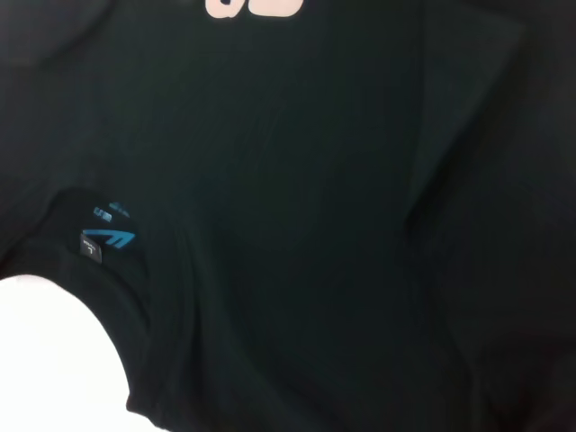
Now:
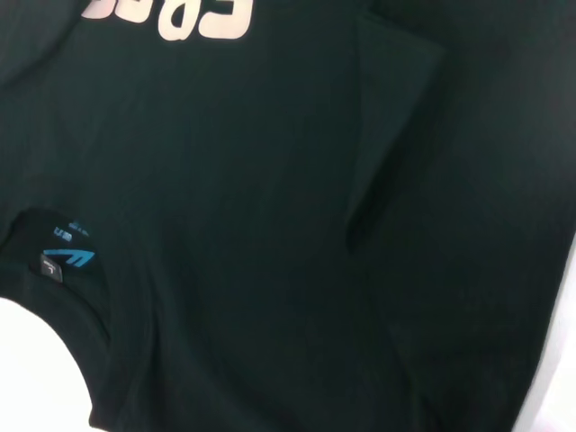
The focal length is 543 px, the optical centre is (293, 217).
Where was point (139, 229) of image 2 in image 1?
[182, 212]
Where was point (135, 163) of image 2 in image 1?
[179, 144]
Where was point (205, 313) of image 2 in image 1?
[250, 299]
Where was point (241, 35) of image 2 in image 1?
[295, 12]
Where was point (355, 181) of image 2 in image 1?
[415, 167]
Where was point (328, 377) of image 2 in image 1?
[381, 370]
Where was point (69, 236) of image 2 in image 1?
[109, 216]
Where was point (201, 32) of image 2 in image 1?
[251, 10]
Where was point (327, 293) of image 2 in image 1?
[381, 284]
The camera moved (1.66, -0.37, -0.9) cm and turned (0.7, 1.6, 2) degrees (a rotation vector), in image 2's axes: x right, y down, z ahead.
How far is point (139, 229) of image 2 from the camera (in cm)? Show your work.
Match in image 1: (182, 212)
Lens distortion: small
Corrected for the turn = (182, 212) rotated by (-0.7, -1.6, -2) degrees = (166, 223)
Disparity in x = 166 - 139 = 27 px
Pixels from centre = 166 - 293 = -127 px
Depth = (focal length · move right - pixels from centre · move ahead) / disparity = (543 · 1.66 - (-127) · (-0.9)) / 27 = (901.38 - 114.3) / 27 = 787.08 / 27 = 29.2 cm
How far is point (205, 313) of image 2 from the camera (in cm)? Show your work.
Match in image 1: (250, 299)
Lens distortion: small
Corrected for the turn = (250, 299) rotated by (-0.7, -1.6, -2) degrees = (238, 308)
Disparity in x = 238 - 205 = 33 px
Pixels from centre = 238 - 293 = -55 px
Depth = (focal length · move right - pixels from centre · move ahead) / disparity = (543 · 1.66 - (-55) · (-0.9)) / 33 = (901.38 - 49.5) / 33 = 851.88 / 33 = 25.8 cm
